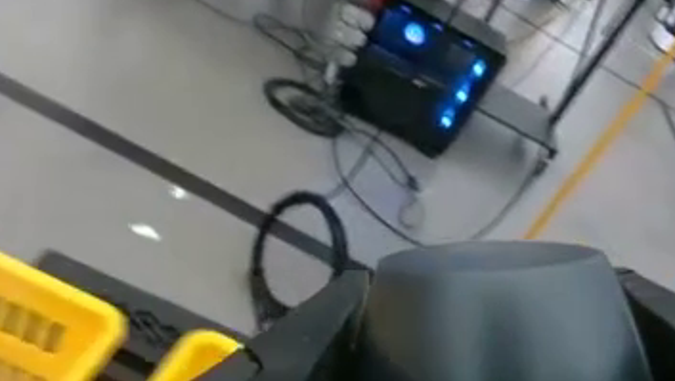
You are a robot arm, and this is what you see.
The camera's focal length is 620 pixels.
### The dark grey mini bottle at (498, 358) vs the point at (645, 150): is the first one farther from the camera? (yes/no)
No.

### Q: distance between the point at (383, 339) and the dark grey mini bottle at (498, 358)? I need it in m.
Somewhere around 0.016 m.

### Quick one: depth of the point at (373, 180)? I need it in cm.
Roughly 199.9 cm from the viewpoint.

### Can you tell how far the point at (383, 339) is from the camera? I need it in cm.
Roughly 7.9 cm from the viewpoint.

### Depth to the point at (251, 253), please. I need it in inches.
Depth: 60.7 in.

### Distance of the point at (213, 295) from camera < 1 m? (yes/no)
No.

